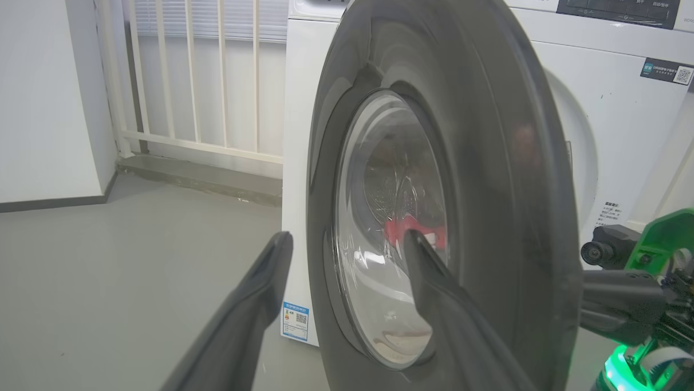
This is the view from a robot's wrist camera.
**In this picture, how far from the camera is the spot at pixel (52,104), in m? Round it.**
I'd say 1.16 metres.

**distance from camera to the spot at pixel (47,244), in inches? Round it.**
Close to 40 inches.

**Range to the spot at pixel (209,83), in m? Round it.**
The spot at pixel (209,83) sits about 1.27 metres away.

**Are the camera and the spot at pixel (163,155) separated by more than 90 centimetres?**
yes

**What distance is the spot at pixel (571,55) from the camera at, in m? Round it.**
0.38 metres from the camera.

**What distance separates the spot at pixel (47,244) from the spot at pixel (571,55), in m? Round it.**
Around 1.65 metres, point to point.

